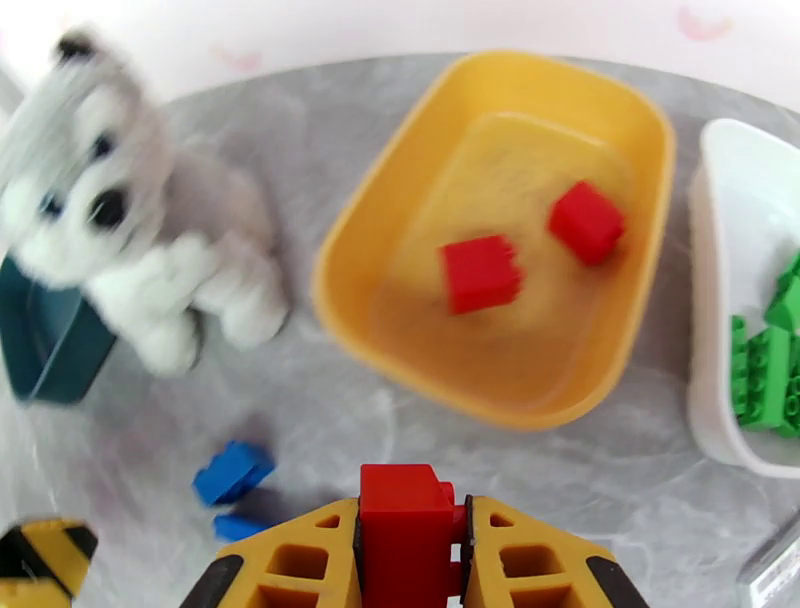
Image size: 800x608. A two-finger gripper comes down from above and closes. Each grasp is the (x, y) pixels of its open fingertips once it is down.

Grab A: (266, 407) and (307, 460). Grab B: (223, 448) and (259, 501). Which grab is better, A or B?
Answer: B

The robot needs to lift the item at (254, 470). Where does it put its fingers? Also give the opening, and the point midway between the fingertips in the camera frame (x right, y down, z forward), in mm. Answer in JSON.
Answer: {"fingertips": [[203, 461], [282, 494]], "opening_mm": 64, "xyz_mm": [-109, 110, 238]}

